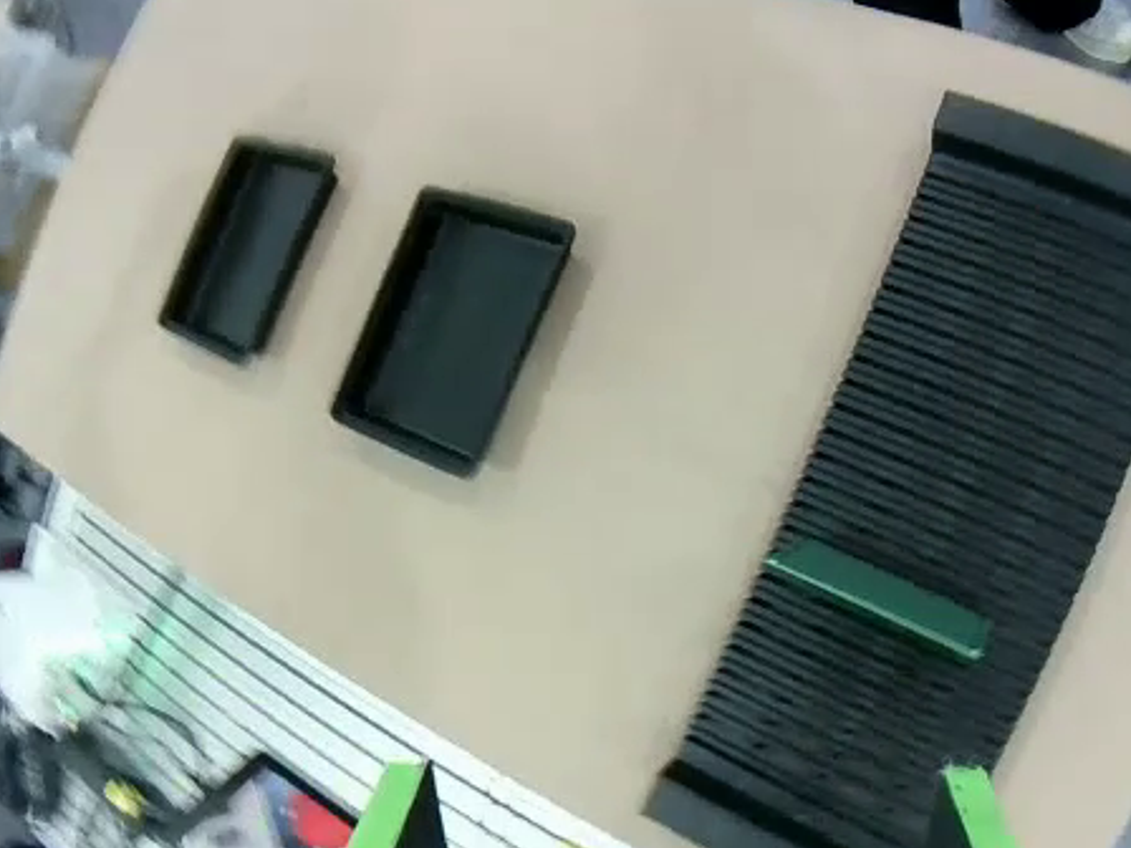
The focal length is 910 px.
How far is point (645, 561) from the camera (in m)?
0.588
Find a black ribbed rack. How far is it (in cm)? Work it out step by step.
Location: (970, 455)
Edge pixels: (809, 462), (1081, 576)
Span in the image = sqrt((1081 - 809)^2 + (576 - 462)^2) = 295 px
Real span: about 17.5 cm
Distance = focal length * real span / span in the image = 910 * 17.5 / 295 = 54.0 cm
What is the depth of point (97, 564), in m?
0.945
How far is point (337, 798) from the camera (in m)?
0.823
